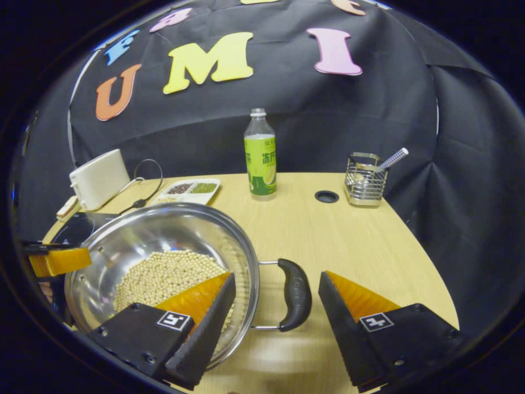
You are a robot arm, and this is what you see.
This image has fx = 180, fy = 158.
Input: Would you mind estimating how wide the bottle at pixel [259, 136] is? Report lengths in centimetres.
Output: Something like 5.9 cm.
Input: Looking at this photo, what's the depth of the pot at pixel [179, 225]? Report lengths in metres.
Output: Close to 0.248 m.
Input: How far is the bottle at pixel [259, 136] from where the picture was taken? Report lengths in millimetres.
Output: It's roughly 320 mm from the lens.
